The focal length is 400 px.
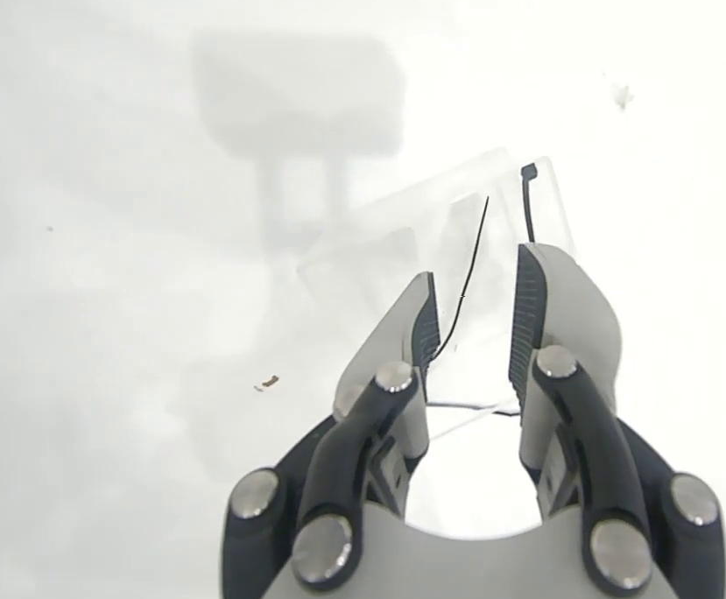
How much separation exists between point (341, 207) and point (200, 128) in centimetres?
5.5

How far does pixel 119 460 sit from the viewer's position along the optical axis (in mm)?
225

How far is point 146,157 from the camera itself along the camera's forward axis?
0.165 metres

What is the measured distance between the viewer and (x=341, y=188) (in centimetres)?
16.5

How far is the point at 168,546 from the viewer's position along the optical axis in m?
0.250

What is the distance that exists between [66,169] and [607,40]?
0.677 feet

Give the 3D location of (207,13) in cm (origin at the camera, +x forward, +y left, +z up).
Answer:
(14.3, 4.8, 9.5)

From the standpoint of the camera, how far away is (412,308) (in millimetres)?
108

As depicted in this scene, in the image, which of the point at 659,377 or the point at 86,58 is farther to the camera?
the point at 659,377

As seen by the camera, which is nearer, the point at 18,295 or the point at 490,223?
the point at 490,223

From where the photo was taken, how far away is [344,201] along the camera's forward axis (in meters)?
0.167

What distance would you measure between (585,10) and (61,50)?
0.181 metres

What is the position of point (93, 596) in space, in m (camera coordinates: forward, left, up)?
(0.265, 0.132, -0.154)

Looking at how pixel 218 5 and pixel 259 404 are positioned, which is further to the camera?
pixel 259 404

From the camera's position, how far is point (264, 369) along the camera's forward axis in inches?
7.98

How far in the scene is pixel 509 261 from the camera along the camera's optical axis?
0.173 meters

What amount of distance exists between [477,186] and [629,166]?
7.2 cm

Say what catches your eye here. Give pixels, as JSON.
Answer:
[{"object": "thin black zip tie", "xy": [529, 172]}, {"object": "clear plastic plate", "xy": [406, 226]}]
